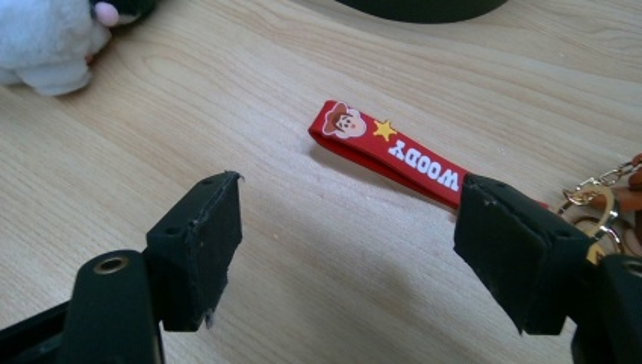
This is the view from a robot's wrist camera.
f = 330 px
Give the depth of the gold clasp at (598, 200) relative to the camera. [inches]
about 5.1 inches
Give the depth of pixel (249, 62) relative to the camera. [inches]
about 6.7 inches
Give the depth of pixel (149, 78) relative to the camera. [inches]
about 6.5 inches
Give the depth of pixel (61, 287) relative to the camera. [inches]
about 4.8 inches
